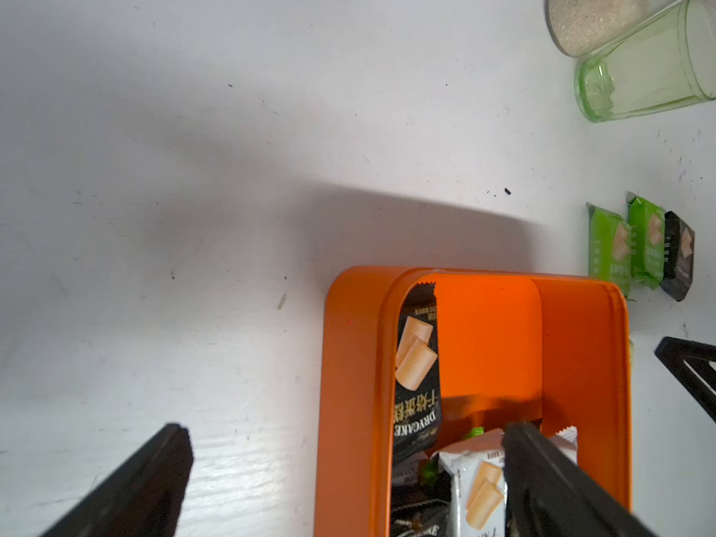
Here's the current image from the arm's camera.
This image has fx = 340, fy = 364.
If someone blew on the black packet at (678, 267) from the side facing away from the middle of the photo, which way would it drift in the image, left or right?
A. left
B. right
=> A.
If the arm on the image's right takes whichever of the two is further right, which does it take, the black packet at (678, 267) or the white packet at (471, 459)?
A. the white packet
B. the black packet
=> B.
Assuming identical actual sizes, which would cover fewer pixels: the white packet at (471, 459) or the black packet at (678, 267)?
A. the white packet
B. the black packet
=> B.
Along the camera's left-right direction, which way would the white packet at (471, 459) have to move to get closer to the green packet at (647, 216): left or right?
A. left
B. right
=> B.
If the green packet at (647, 216) were reflected across the gripper in the camera view, which side of the gripper would it end up on, right or left?
A. right
B. left
=> B.
With pixel rows counted downward from the top edge, which has the smaller row number, the white packet at (471, 459) or the green packet at (647, 216)?
A. the green packet
B. the white packet
=> A.
